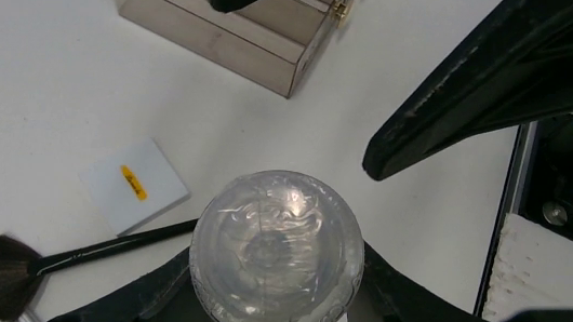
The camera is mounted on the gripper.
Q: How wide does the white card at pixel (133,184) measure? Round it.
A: 0.08 m.
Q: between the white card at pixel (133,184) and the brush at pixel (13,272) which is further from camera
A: The white card.
